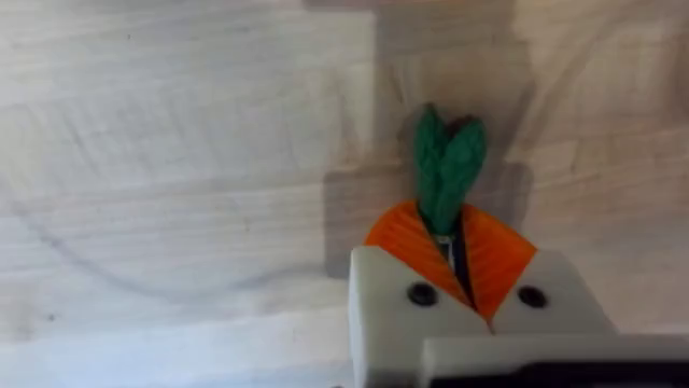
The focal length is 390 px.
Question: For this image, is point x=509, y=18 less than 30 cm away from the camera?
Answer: Yes.

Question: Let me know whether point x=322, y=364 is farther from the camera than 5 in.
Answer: Yes.

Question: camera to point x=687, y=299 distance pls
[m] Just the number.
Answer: 0.240

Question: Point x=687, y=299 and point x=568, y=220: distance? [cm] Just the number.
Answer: 10.7

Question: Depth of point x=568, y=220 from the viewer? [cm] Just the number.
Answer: 21.1

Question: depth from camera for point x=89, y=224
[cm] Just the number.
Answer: 20.0

